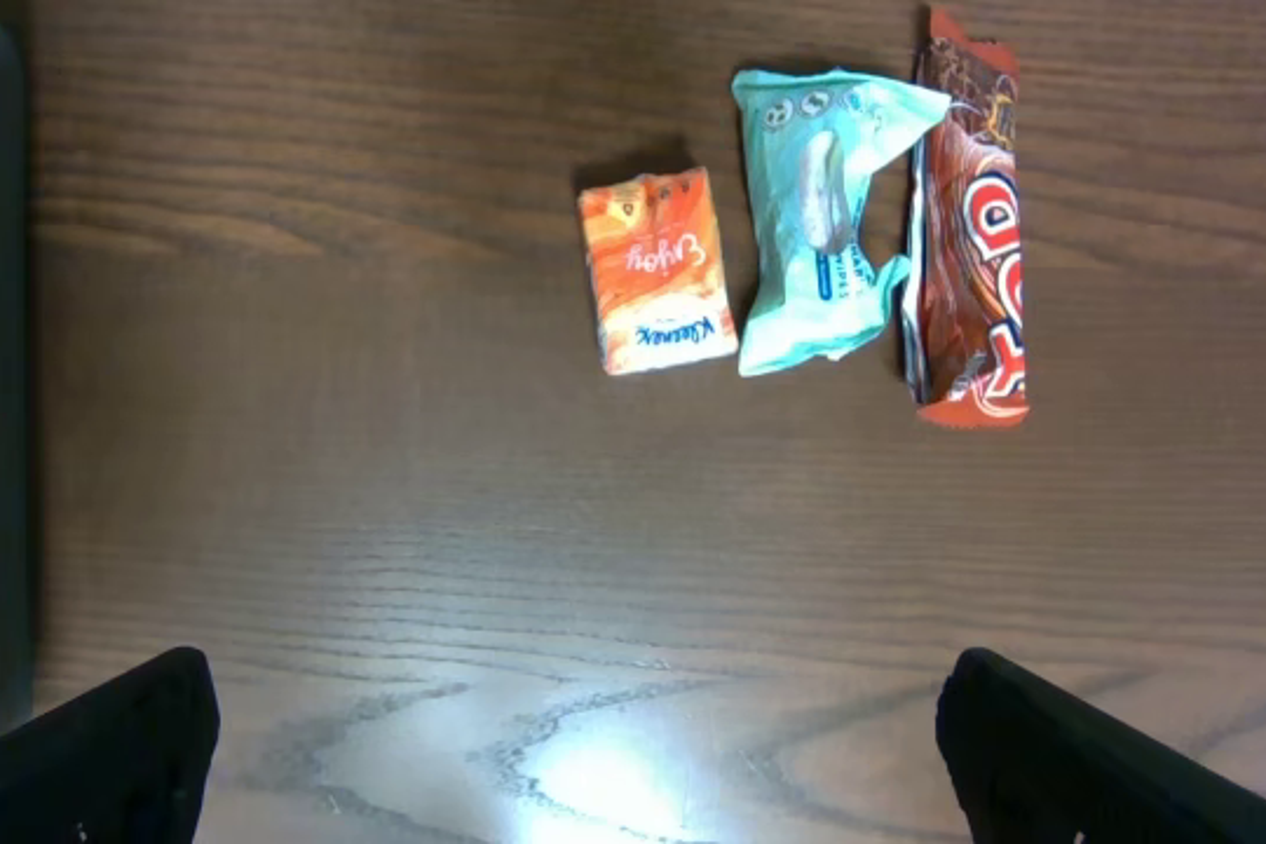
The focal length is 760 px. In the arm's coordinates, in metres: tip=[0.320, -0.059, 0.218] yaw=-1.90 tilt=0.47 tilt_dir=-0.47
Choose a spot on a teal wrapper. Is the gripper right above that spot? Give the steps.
Teal wrapper: pixel (838, 120)
Going straight down, the gripper lands at: (535, 507)
Offset right in the picture ≈ 0.112 m
Offset up in the picture ≈ 0.149 m
Picture right, in the arm's axes = (cos(yaw), sin(yaw)) = (cos(-1.90), sin(-1.90)) = (-0.323, -0.946)
Picture up, in the arm's axes = (-sin(yaw), cos(yaw)) = (0.946, -0.323)
Move = offset right × picture right + offset up × picture up = 0.112 × (-0.323, -0.946) + 0.149 × (0.946, -0.323) = (0.105, -0.154) m
Target = tip + move = (0.320, -0.059) + (0.105, -0.154) = (0.425, -0.213) m
Length of the move = √(0.105² + (-0.154)²) = 0.186 m
Lined up (within 0.02 m)? 0.186 ≥ 0.02, so no
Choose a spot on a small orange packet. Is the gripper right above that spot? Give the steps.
Small orange packet: pixel (645, 214)
Going straight down, the gripper lands at: (535, 507)
Offset right in the picture ≈ 0.042 m
Offset up in the picture ≈ 0.117 m
Picture right, in the arm's axes = (cos(yaw), sin(yaw)) = (cos(-1.90), sin(-1.90)) = (-0.323, -0.946)
Picture up, in the arm's axes = (-sin(yaw), cos(yaw)) = (0.946, -0.323)
Move = offset right × picture right + offset up × picture up = 0.042 × (-0.323, -0.946) + 0.117 × (0.946, -0.323) = (0.097, -0.078) m
Target = tip + move = (0.320, -0.059) + (0.097, -0.078) = (0.417, -0.137) m
Length of the move = √(0.097² + (-0.078)²) = 0.124 m
Lined up (within 0.02 m)? 0.124 ≥ 0.02, so no
